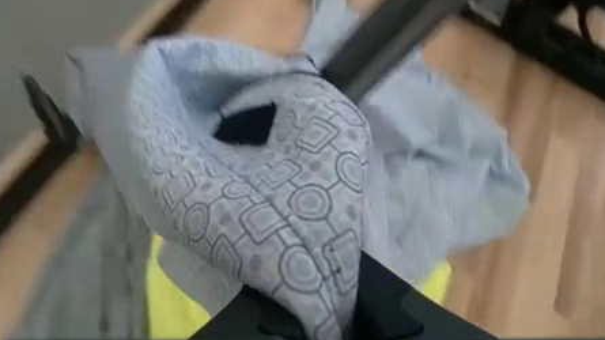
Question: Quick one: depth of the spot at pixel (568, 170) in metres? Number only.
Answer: 0.561

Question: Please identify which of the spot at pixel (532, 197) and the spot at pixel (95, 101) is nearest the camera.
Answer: spot at pixel (95, 101)

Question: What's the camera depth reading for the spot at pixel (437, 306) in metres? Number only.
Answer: 0.069

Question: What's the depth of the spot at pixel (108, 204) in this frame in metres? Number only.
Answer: 0.367

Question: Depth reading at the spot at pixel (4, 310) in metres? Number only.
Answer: 0.325

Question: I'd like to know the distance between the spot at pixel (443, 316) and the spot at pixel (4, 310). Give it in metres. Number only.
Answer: 0.373

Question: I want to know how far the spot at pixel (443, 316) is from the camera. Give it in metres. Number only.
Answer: 0.066

